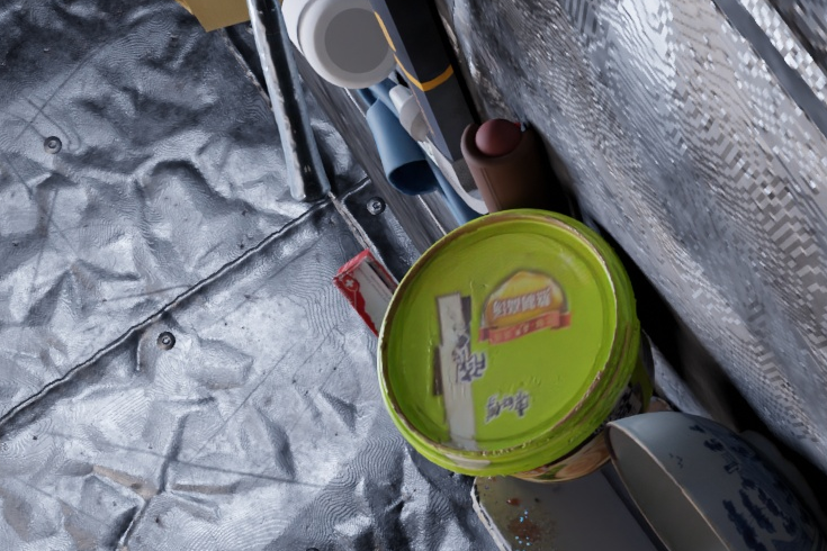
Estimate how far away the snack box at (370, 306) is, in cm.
92.5
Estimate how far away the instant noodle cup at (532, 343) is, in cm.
56.8
